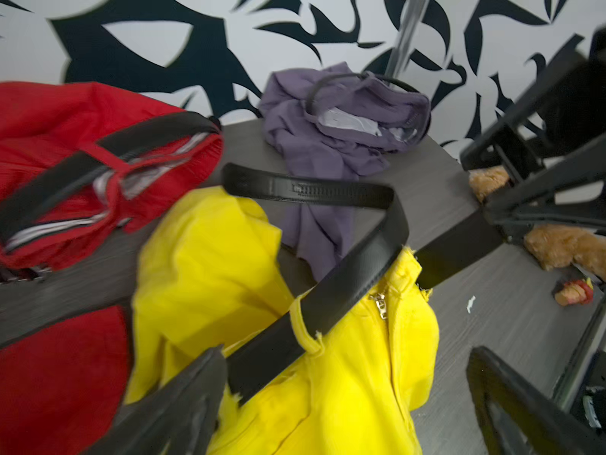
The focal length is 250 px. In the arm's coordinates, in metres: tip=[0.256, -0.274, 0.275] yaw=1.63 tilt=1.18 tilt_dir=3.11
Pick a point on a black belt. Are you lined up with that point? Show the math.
Black belt: pixel (340, 288)
Spot straight below the gripper: (301, 410)
Offset right in the picture ≈ 0.018 m
Offset up in the picture ≈ 0.070 m
Picture right, in the arm's axes = (cos(yaw), sin(yaw)) = (cos(1.63), sin(1.63)) = (-0.059, 0.998)
Picture up, in the arm's axes = (-sin(yaw), cos(yaw)) = (-0.998, -0.059)
Move = offset right × picture right + offset up × picture up = 0.018 × (-0.059, 0.998) + 0.070 × (-0.998, -0.059) = (-0.071, 0.014) m
Target = tip + move = (0.256, -0.274) + (-0.071, 0.014) = (0.185, -0.260) m
Distance to move = √((-0.071)² + 0.014²) = 0.072 m
Lined up (within 0.02 m)? 0.072 ≥ 0.02, so no
